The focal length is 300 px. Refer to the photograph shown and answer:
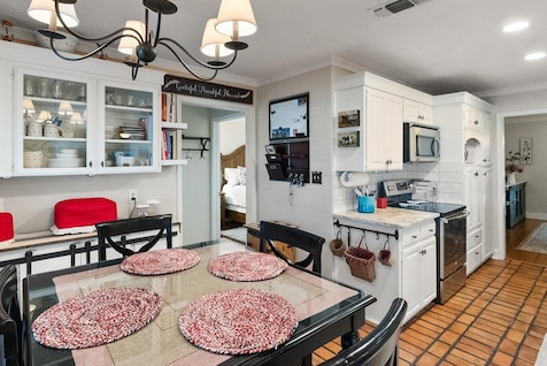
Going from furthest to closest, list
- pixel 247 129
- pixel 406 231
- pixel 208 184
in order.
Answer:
pixel 208 184, pixel 247 129, pixel 406 231

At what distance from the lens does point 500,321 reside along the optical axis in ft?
9.78

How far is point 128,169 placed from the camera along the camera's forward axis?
2550 millimetres

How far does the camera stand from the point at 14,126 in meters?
1.95

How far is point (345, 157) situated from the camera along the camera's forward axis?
3.15 metres

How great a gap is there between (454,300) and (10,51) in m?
4.49

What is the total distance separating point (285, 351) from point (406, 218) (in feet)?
7.43

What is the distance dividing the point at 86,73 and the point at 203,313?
2.13 m

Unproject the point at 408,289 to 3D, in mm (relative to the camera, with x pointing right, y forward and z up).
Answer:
(1162, 2803, -910)

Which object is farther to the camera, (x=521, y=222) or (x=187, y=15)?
(x=521, y=222)

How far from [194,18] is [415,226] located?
2.56 metres

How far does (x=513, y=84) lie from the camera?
4.34 metres

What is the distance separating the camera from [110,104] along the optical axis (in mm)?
2469

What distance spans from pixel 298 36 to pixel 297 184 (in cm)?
163

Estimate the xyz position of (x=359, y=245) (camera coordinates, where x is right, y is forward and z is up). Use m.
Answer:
(0.82, 3.05, -0.59)

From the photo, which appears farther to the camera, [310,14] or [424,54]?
[424,54]

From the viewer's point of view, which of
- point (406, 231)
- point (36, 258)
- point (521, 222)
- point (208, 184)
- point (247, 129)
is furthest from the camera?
point (521, 222)

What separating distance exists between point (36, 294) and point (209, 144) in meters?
3.67

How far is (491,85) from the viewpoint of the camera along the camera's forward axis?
436 cm

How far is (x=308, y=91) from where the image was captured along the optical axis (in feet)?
10.9

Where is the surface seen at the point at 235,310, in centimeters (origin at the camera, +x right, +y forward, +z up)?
(-15, 117, -47)

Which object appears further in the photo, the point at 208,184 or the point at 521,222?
the point at 521,222

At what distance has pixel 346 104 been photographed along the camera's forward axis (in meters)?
3.06
